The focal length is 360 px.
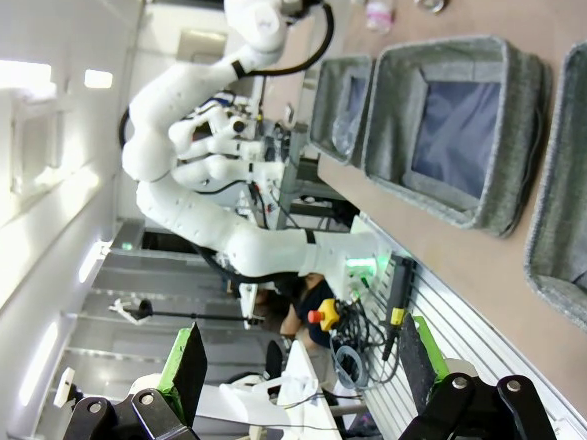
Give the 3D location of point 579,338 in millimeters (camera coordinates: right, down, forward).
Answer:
(284, 113, 270)

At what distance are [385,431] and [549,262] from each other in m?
0.713

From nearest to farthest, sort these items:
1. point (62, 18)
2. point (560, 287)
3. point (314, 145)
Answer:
point (560, 287), point (314, 145), point (62, 18)

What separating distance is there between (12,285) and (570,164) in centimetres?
293.9

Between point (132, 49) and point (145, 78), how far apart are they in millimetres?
517

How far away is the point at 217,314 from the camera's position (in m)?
3.727

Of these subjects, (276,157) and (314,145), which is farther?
(276,157)

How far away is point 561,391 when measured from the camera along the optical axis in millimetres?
273

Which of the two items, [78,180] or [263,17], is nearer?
[263,17]

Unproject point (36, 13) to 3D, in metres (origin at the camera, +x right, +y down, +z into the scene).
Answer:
(-1.861, -1.548, 1.906)

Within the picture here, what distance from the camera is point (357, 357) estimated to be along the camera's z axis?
0.931 meters

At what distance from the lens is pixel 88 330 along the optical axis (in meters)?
3.006

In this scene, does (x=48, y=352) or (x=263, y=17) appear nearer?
(x=263, y=17)

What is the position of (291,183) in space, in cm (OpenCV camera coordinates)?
(-1.0, -18.4, 185.2)

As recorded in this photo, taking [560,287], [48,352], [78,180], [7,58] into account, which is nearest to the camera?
[560,287]

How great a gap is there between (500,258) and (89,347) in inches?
133.17

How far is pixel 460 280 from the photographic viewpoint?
46.6 centimetres

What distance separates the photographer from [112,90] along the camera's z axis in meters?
4.245

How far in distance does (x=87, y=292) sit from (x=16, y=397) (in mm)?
1685

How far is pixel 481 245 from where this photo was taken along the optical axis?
435mm

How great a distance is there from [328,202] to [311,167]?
26.0 centimetres

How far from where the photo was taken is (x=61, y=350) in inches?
107.26

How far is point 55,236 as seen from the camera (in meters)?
2.872
